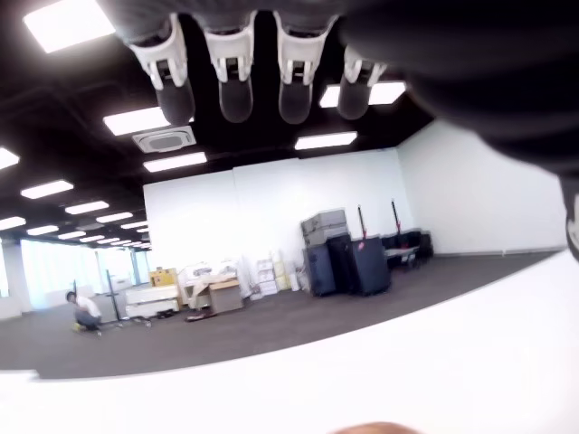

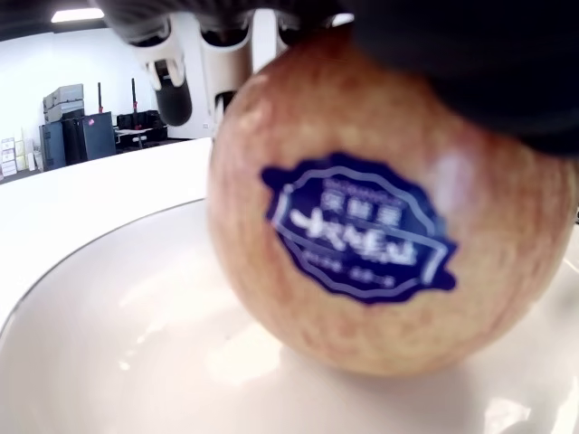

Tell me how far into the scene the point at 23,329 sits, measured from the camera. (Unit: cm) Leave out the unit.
11.4
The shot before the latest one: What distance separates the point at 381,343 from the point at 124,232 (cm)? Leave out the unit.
570.5
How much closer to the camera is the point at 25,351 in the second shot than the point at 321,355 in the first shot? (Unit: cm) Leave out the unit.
42.6
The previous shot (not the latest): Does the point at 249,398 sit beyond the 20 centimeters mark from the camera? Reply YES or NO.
YES.
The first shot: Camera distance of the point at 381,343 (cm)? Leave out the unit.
52.1
